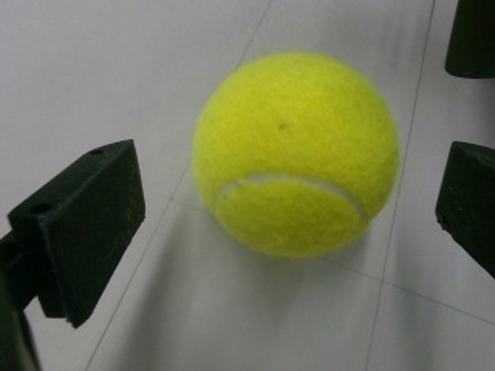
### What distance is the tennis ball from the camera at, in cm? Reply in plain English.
That's 8.5 centimeters.

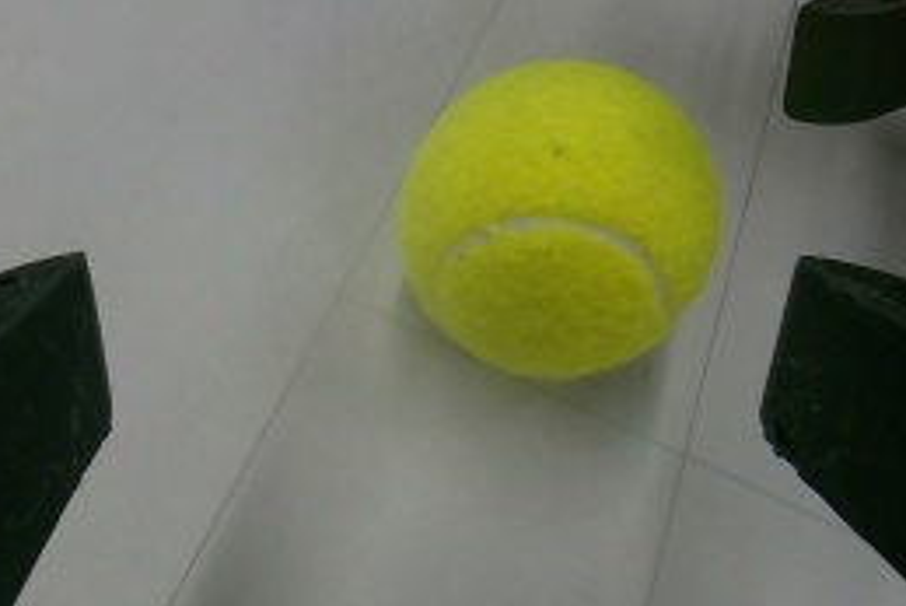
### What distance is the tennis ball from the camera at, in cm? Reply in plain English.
That's 13.5 centimeters.

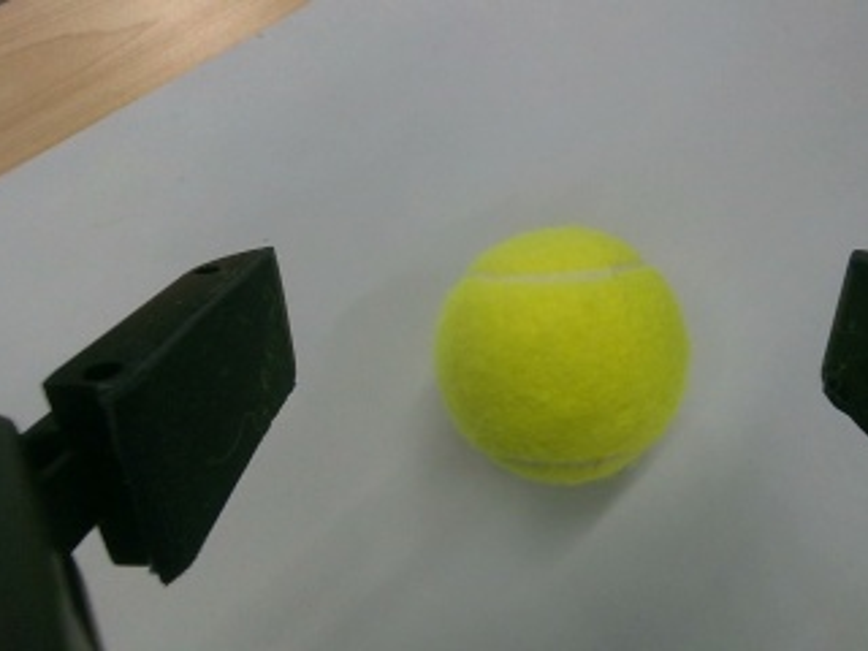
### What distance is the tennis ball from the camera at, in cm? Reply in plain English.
That's 12.7 centimeters.

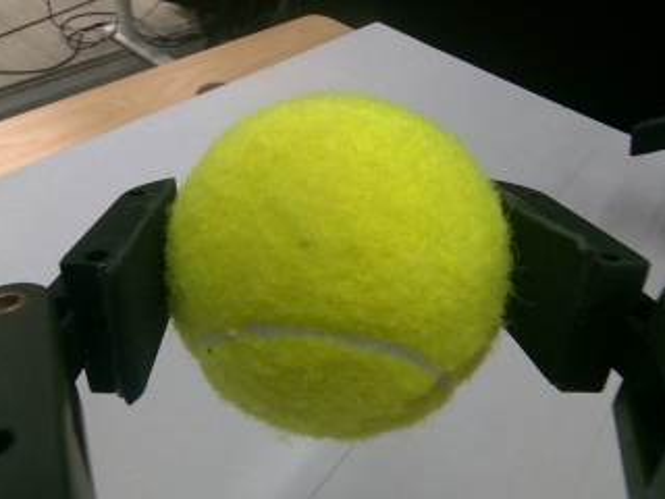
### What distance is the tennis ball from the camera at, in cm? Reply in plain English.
That's 5.8 centimeters.

